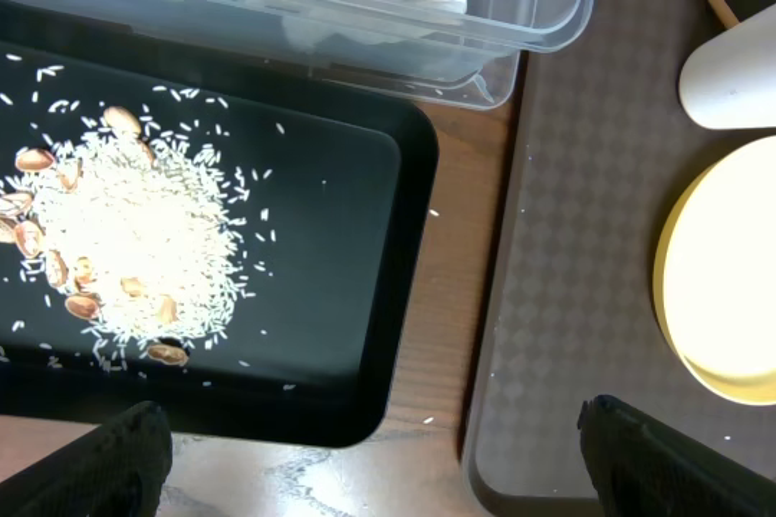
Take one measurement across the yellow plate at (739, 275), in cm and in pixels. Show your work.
True size ≈ 17.5 cm
Edges: (740, 150), (740, 401)
Apparent size = 401 − 150 = 251 px
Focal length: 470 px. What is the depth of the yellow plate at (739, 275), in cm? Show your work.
Distance = focal length × true size ÷ apparent size = 470 × 17.5 ÷ 251 = 32.8 cm
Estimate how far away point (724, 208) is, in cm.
32.0
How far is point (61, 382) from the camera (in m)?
0.253
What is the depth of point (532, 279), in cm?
30.3
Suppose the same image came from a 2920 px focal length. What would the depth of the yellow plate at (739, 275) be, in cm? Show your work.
Distance = focal length × true size ÷ apparent size = 2920 × 17.5 ÷ 251 = 203.6 cm
